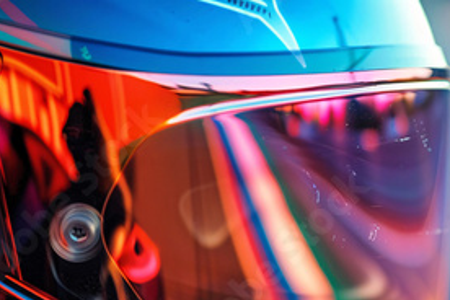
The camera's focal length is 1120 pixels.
Operator: width of the visor pivot screw located at (75,232)?
Robot: 2.1 cm
